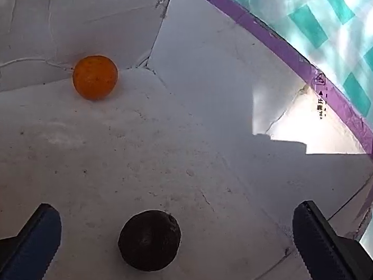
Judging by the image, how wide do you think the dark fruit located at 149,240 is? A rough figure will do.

4 centimetres.

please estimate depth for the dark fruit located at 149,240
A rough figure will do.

18 centimetres.

